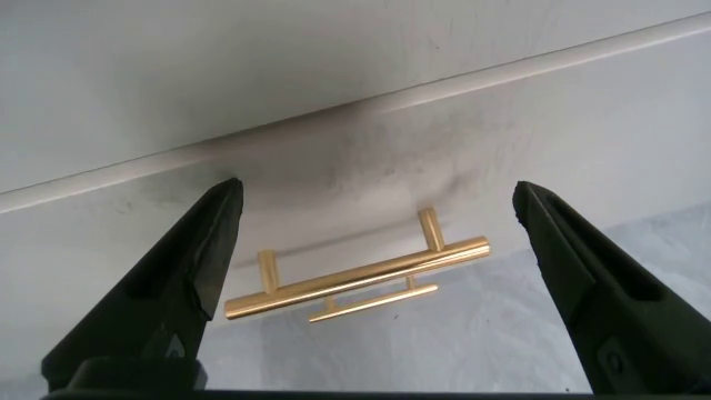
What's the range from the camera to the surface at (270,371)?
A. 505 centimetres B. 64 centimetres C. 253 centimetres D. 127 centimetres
B
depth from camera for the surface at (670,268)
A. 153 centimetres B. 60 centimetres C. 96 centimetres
B
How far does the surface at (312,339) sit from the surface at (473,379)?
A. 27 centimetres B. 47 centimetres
A
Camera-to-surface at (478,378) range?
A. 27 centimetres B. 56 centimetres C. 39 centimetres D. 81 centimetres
B
